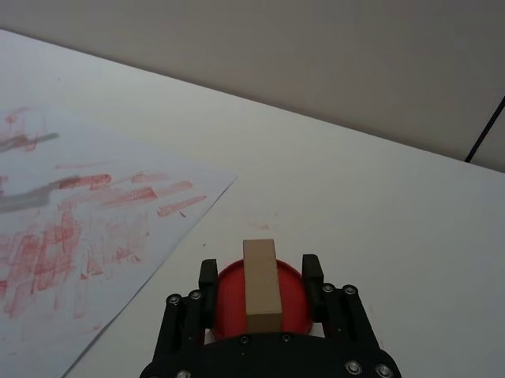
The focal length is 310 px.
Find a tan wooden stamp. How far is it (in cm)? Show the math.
Pixel: (261, 283)
Opposite edges: (244, 286), (279, 284)
Size in the image = √((279 − 244)² + (286 − 284)²) = 35 px
Real size ≈ 1.7 cm
Depth = focal length × real size / size in the image = 310 × 1.7 / 35 = 15.1 cm
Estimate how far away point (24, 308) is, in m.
0.188
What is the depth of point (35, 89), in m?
0.398
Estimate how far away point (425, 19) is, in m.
0.270
